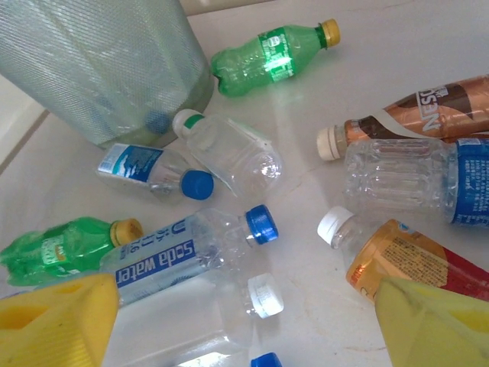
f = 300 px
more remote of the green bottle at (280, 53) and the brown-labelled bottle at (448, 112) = green bottle
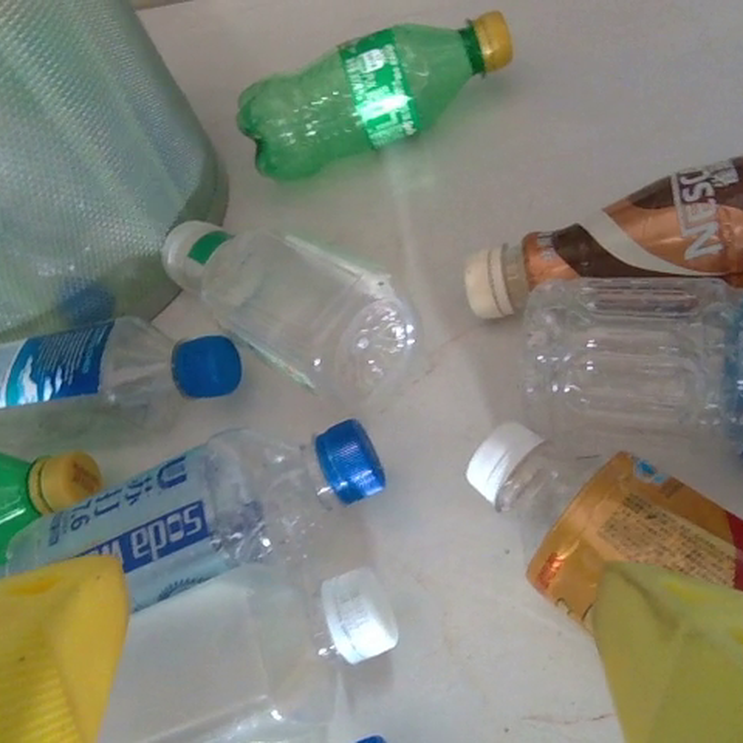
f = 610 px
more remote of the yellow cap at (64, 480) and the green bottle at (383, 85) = green bottle
